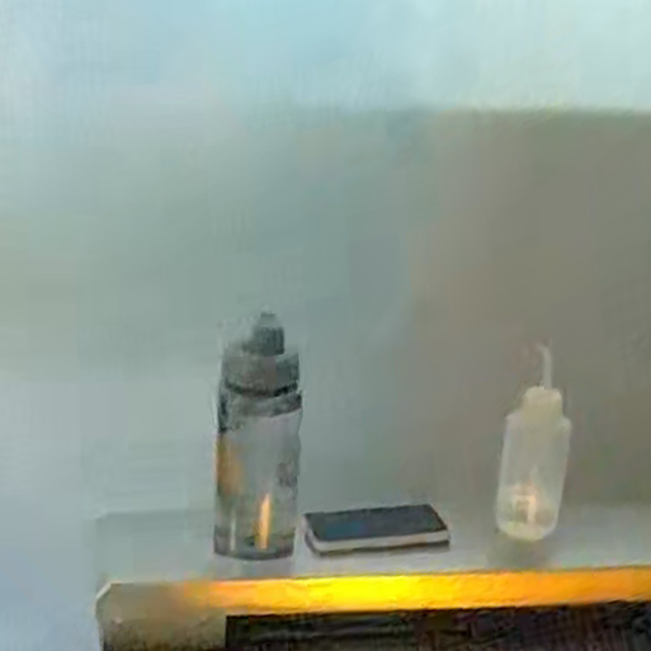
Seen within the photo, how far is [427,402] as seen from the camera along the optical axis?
217.1cm

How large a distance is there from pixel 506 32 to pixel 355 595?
2.351 feet

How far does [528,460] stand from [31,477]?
1.052m

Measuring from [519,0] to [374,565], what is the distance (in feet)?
2.224

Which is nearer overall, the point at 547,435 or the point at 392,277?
the point at 547,435

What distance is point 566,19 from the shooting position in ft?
4.248

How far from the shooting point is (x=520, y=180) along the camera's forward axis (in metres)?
1.596

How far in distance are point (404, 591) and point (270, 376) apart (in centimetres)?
27.4

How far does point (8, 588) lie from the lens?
1.892 m

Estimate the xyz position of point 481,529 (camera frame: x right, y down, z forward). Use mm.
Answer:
(181, 238, 1160)

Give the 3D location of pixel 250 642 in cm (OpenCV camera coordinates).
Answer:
(-8.1, 34.4, 105.6)

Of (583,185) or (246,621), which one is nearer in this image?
(246,621)

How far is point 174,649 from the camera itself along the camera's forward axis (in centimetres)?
103.7

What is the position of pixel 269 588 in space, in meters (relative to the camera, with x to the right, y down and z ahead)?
(-0.058, 0.274, 1.022)

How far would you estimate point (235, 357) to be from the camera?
100.4 centimetres

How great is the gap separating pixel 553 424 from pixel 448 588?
0.683ft

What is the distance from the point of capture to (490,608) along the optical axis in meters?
1.086

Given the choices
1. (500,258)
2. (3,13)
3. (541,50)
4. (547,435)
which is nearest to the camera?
(3,13)

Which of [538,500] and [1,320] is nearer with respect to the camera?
[538,500]

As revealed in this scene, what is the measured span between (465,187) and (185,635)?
0.888 meters

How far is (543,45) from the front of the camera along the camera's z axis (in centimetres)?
134.5

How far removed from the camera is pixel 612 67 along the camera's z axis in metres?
1.409

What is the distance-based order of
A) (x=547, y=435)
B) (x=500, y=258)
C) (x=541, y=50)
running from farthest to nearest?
(x=500, y=258)
(x=541, y=50)
(x=547, y=435)
